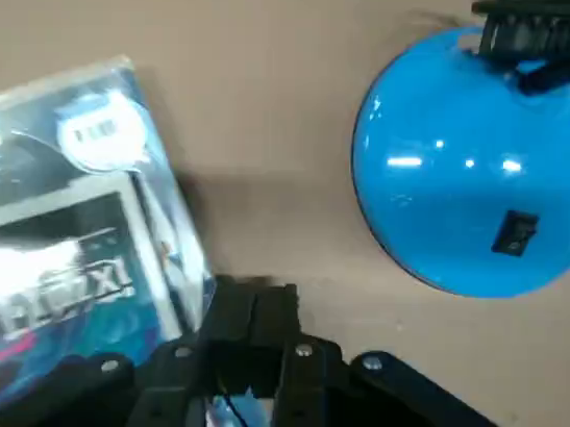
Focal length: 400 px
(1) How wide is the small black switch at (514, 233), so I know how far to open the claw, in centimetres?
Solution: Approx. 1.5 cm.
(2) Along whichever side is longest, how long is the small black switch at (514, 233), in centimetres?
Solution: Approx. 2.1 cm.
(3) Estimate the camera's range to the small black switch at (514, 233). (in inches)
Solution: Approx. 7.3 in.
